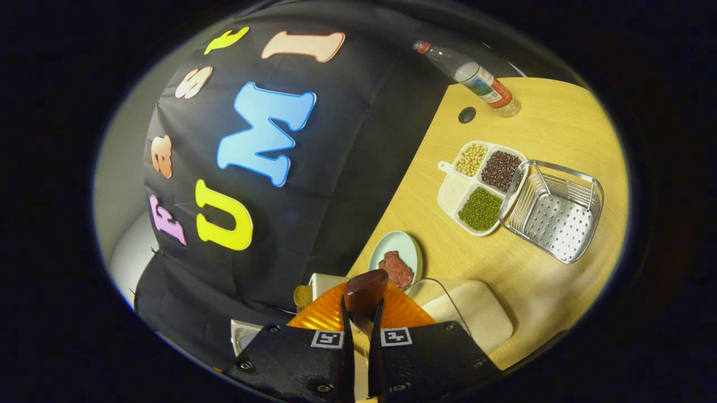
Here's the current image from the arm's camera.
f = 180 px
Query: how far the point at (301, 315) from the point at (330, 234)
I need it in cm.
Result: 60.1 cm
Query: What's the additional depth of the point at (439, 224) compared with the point at (301, 315), in cm?
Result: 26.5 cm
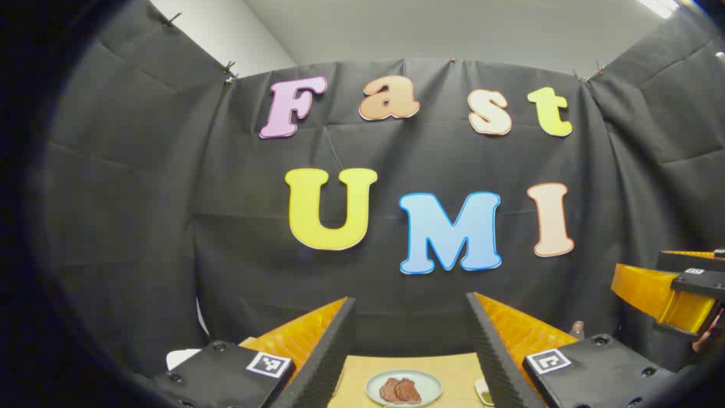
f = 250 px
Query: how far the point at (577, 118) from the point at (579, 185)
I need it in cm.
Result: 31.4 cm
Query: What's the additional depth of the point at (285, 58) compared with the point at (523, 263), in cm?
Result: 155.3 cm
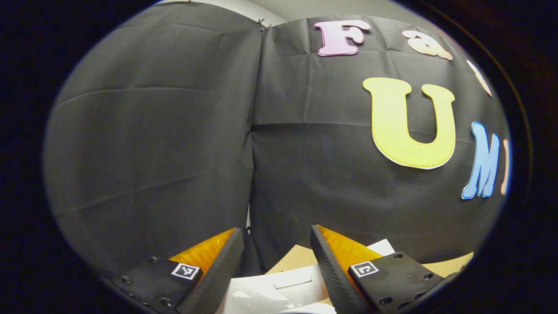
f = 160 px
Query: how far the point at (182, 226) from the point at (345, 175)
I need it in cm.
Result: 69.7 cm
Query: What's the additional depth of the point at (305, 192) compared with the point at (356, 88), in cm?
Result: 14.7 cm
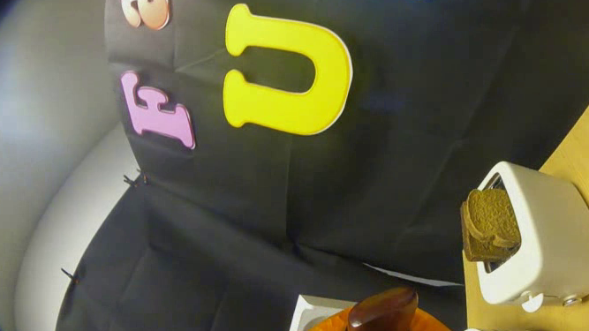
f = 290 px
Query: how far the point at (305, 244) from the point at (488, 129)
I need it in cm.
Result: 65.0 cm
Query: What's the additional depth of the point at (326, 197) compared with the point at (564, 166), in cm?
Result: 36.9 cm
